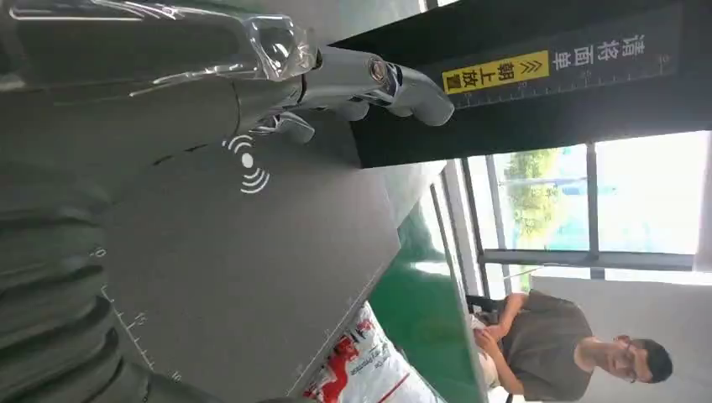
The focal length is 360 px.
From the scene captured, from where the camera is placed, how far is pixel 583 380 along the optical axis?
5.213ft

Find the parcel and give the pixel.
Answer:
[361,374]

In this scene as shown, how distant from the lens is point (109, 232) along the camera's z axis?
21.0cm

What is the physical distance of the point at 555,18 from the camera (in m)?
0.30

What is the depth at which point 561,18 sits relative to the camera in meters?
0.30

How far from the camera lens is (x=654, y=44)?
281 mm

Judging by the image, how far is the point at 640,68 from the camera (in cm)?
29.1

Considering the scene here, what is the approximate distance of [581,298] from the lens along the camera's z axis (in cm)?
311.3

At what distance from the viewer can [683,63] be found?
0.28 m
